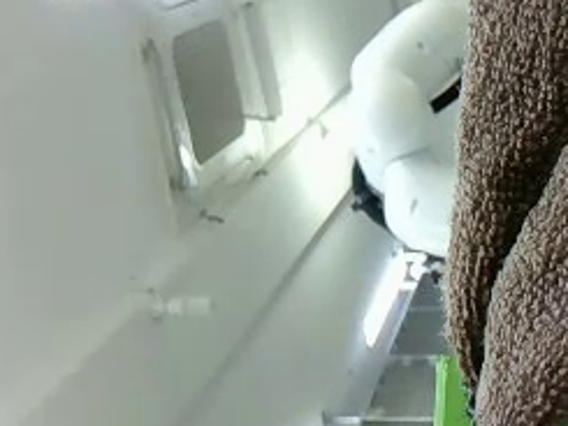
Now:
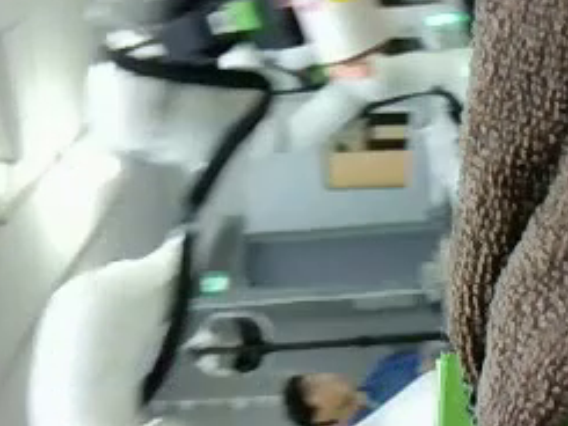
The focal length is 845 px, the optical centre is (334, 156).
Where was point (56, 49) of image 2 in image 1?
[311, 21]
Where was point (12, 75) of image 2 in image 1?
[270, 42]
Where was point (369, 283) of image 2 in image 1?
out of view
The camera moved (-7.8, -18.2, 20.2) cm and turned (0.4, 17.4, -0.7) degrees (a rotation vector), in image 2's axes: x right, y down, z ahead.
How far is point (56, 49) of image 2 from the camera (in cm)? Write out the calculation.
Match in image 1: (311, 21)
Lens distortion: too large to triangulate
Depth: about 411.1 cm
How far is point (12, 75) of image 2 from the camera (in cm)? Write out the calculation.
Match in image 1: (270, 42)
Lens distortion: too large to triangulate
Depth: about 357.0 cm
